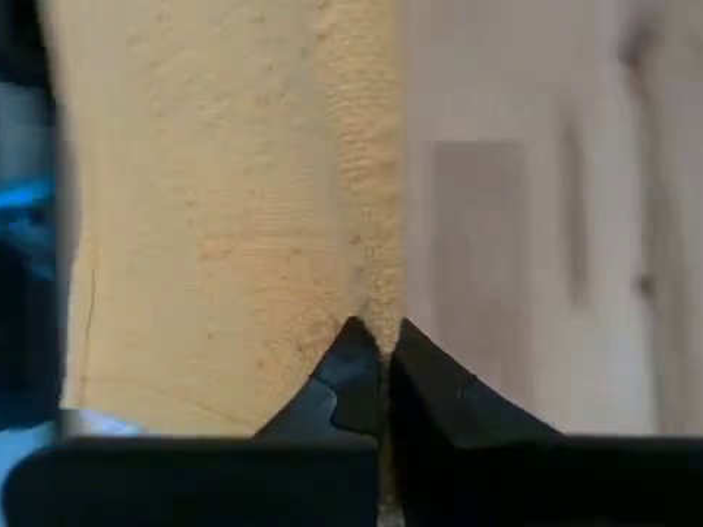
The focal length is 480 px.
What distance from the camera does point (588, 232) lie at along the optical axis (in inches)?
8.90

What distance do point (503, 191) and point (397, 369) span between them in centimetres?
16.9

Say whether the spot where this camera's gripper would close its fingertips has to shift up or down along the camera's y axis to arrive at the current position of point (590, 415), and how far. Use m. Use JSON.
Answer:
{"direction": "down", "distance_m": 0.053}

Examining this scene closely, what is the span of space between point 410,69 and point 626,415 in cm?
19.4

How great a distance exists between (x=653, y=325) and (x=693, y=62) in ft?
0.403

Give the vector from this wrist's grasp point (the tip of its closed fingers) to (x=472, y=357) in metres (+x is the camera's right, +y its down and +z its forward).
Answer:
(0.051, 0.027, 0.122)

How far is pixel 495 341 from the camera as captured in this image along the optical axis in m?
0.230

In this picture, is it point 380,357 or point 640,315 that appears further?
point 640,315

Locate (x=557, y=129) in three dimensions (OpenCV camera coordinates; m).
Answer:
(0.097, -0.064, 0.228)

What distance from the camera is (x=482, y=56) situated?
0.758ft

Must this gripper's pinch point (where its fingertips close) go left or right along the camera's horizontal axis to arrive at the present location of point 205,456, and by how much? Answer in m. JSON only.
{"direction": "left", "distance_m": 0.018}

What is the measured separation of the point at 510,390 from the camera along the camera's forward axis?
229 mm

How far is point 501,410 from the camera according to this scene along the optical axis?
6.5 cm

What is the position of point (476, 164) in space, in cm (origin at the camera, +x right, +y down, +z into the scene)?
(6.0, -4.8, 23.1)

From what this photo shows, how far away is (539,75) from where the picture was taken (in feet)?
0.749

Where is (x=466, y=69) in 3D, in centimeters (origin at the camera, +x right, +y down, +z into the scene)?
(5.6, -9.4, 23.2)

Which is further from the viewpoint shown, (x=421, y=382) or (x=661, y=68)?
(x=661, y=68)

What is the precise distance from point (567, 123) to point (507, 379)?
12.5cm

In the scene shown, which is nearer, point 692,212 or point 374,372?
point 374,372

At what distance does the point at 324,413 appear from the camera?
6.3 centimetres

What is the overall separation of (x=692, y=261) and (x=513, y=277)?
80 millimetres

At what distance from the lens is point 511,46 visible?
23.0cm

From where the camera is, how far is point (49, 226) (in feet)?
0.861

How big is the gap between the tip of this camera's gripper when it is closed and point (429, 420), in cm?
4.2

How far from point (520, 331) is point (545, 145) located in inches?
3.52
